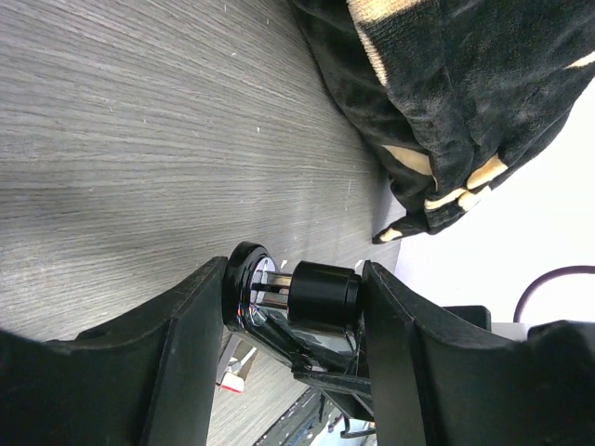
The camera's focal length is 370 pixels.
Please tell me the depth of point (340, 399) as seen from the camera. Give it in cm. Answer in JSON.
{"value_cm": 25}
Distance of point (376, 299) from the lens? Give it in cm. Answer in JSON.
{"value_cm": 11}
Point (241, 31) — depth? Give it in cm. Answer in JSON.
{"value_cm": 22}
